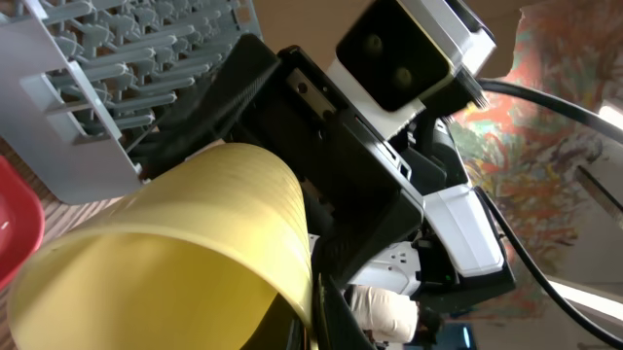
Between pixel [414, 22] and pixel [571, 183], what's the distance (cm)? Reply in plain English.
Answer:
The Euclidean distance from pixel [414, 22] to pixel [571, 183] measures 363.3 cm.
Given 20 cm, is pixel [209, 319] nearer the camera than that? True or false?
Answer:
true
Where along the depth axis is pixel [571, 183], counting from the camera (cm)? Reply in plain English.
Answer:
The estimated depth of pixel [571, 183] from the camera is 288.3 cm.
